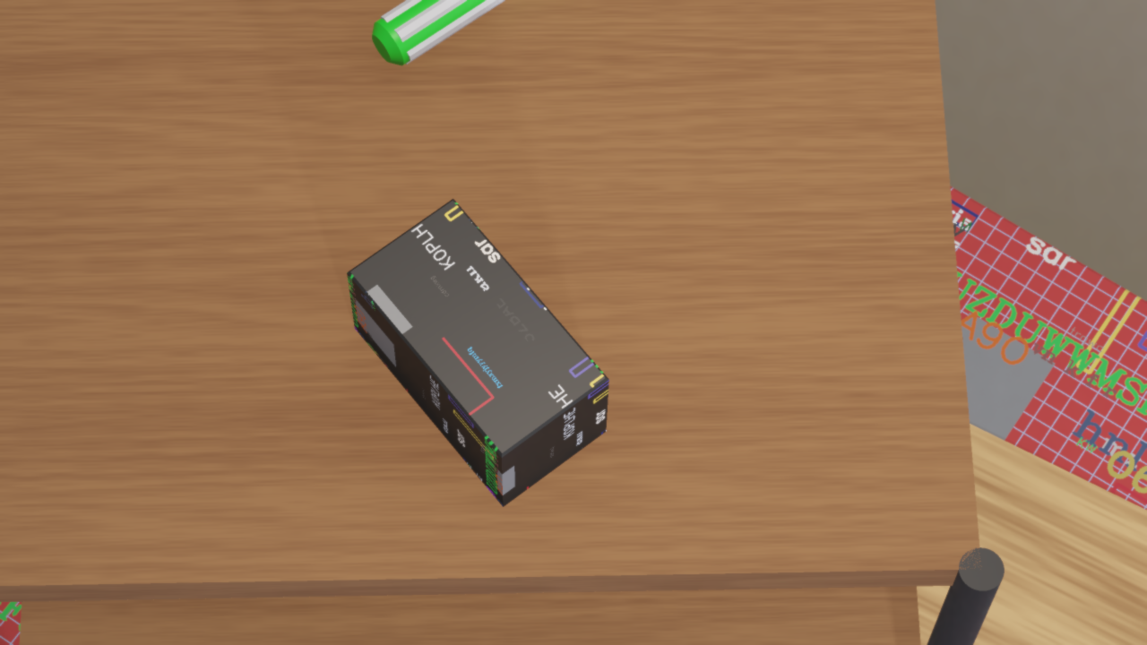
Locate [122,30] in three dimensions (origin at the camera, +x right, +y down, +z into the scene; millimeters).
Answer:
(-148, -95, 966)

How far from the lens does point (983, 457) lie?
1231 mm

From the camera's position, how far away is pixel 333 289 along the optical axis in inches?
36.59

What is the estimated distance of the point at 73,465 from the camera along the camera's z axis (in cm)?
90.4

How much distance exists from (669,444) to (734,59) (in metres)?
0.137

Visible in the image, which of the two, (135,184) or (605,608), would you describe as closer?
(135,184)

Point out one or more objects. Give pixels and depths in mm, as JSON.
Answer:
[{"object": "box", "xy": [478, 351], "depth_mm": 874}]

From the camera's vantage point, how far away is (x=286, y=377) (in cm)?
91.7

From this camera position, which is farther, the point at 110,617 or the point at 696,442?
the point at 110,617

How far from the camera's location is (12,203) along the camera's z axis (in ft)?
3.085

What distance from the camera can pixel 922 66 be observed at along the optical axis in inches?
37.95

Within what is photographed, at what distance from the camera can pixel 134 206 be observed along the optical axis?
940mm

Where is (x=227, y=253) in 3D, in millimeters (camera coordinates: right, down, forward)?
(-110, -22, 934)

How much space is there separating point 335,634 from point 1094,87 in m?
0.855

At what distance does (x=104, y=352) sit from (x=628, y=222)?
0.170 m

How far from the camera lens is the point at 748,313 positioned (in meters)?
0.928

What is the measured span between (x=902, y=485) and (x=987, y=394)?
346mm
